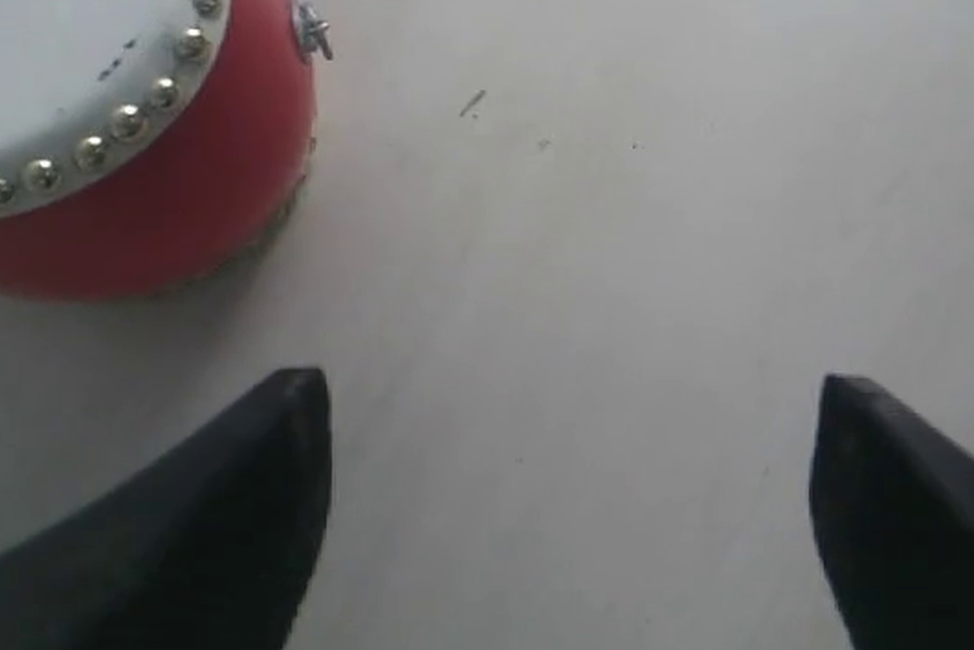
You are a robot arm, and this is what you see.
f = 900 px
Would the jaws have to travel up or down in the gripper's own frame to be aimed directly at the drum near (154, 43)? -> up
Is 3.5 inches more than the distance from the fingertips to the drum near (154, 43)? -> no
